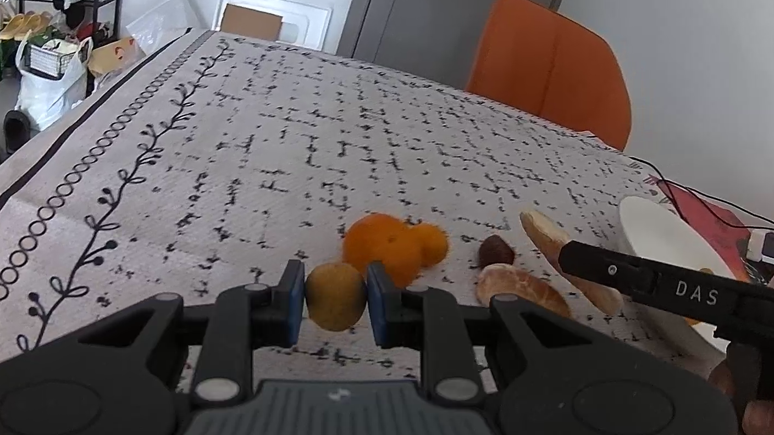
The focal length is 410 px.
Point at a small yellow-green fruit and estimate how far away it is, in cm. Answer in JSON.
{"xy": [334, 296], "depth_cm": 12.8}
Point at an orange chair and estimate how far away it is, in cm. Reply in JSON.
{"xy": [550, 64], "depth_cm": 79.4}
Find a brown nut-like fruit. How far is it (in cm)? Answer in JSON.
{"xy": [495, 250], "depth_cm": 24.2}
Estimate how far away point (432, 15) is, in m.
1.626
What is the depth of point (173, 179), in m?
0.234
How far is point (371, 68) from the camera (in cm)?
49.9
